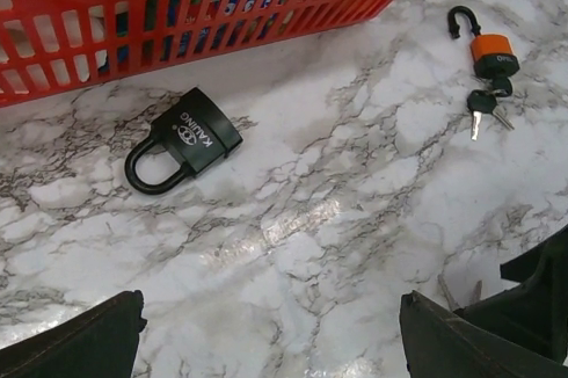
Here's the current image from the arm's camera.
**Question:** Answer true or false: in the wrist camera view, the gripper is to the left of the black padlock at x=195, y=131.
**Answer:** False.

**Question:** To move the black padlock at x=195, y=131 away from the middle of the image, do I slide it left or right?
**Answer:** Left.

**Question:** If this picture were rotated 90 degrees counterclockwise, which of the small orange padlock at x=496, y=62 or the black padlock at x=195, y=131 would be further left?
**Answer:** The small orange padlock.

